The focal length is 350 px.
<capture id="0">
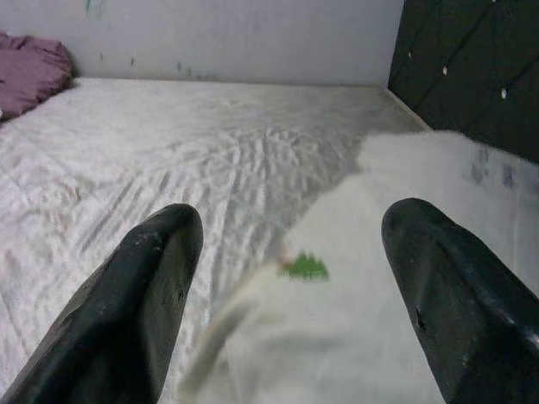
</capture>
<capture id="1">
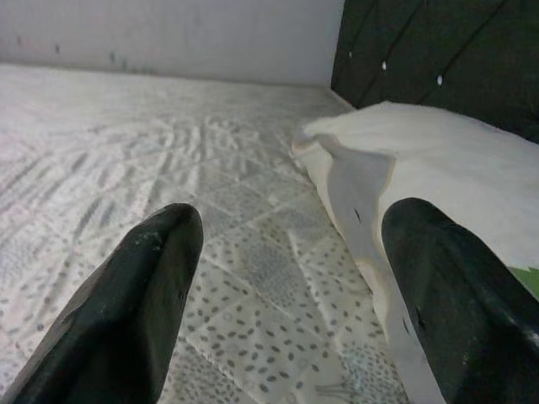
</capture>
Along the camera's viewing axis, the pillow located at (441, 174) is 35.8 centimeters out.
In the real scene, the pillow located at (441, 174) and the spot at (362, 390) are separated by 22.0 centimeters, point to point.
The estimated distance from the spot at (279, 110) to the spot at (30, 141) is 62.2 centimeters.
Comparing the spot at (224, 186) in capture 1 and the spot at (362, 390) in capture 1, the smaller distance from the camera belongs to the spot at (362, 390) in capture 1.
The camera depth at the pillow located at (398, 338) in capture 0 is 28.4 centimeters.
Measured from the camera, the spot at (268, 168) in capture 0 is 79.2 centimeters away.
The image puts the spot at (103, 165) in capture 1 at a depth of 61.9 centimeters.
